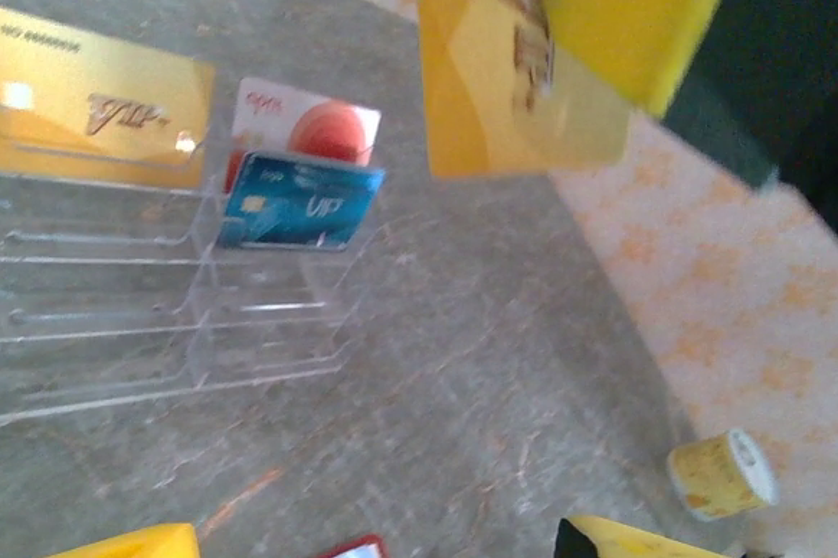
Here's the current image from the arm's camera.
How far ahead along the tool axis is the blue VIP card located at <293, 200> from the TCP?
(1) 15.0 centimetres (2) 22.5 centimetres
2
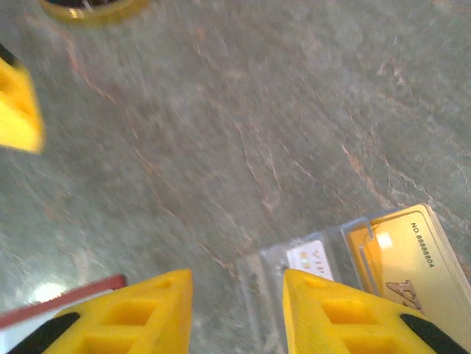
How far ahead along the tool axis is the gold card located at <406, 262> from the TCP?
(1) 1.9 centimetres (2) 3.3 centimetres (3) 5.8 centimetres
3
